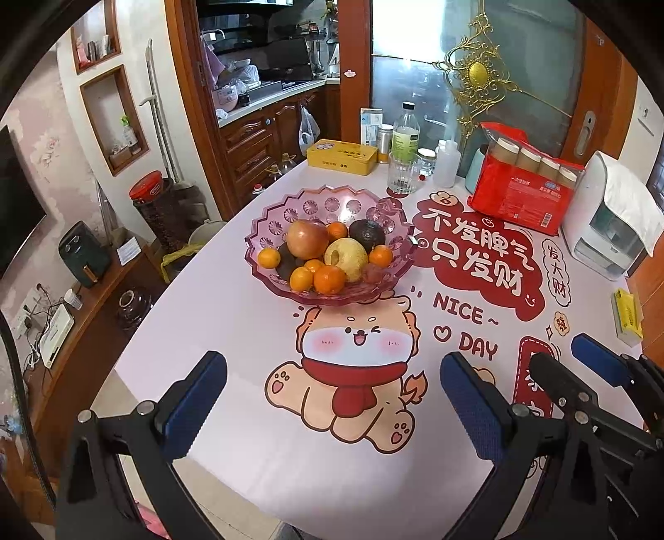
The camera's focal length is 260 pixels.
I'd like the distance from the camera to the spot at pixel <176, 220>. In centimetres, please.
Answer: Roughly 120.4 centimetres.
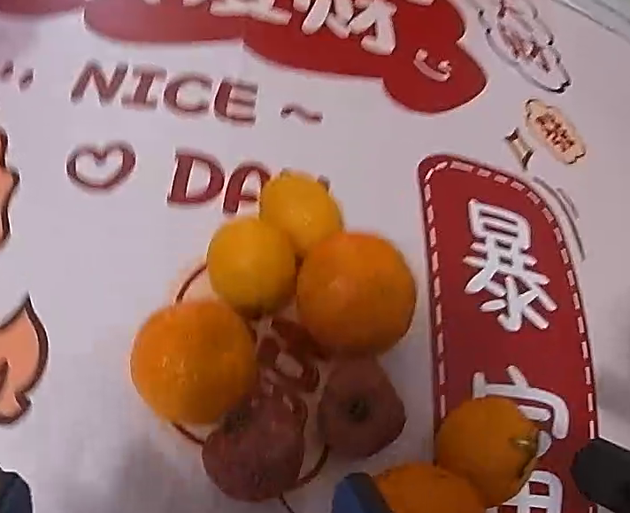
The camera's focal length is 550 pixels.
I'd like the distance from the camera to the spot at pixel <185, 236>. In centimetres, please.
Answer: Roughly 21.6 centimetres.
